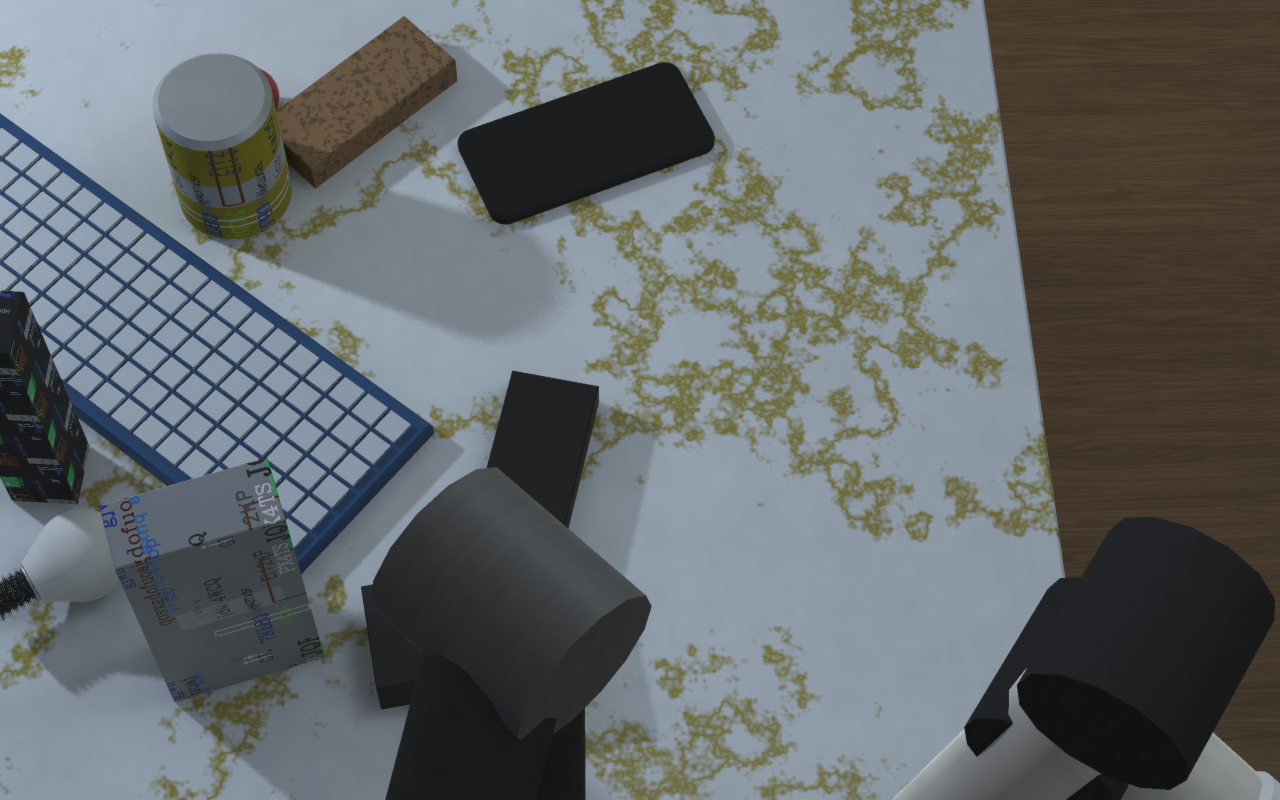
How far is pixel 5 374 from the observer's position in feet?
4.290

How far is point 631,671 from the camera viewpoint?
1.400 meters

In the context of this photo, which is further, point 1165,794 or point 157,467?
point 157,467

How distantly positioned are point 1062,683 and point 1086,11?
1.770 m

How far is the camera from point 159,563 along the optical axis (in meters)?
1.234

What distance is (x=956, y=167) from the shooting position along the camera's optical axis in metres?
1.575

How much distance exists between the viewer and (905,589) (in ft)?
4.682

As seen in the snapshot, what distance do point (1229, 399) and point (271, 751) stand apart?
3.773 ft

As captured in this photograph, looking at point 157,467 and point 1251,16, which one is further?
point 1251,16

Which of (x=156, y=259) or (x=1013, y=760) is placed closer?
(x=1013, y=760)

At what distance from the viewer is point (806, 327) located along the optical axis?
1.515 metres

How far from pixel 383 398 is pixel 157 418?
0.140 m

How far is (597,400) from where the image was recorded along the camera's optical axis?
1475 mm

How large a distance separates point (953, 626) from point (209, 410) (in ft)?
1.558

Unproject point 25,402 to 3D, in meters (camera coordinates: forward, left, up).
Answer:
(1.336, 0.347, -0.001)

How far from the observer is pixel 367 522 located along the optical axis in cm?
144.6

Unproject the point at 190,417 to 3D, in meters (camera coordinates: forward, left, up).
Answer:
(1.461, 0.278, -0.011)
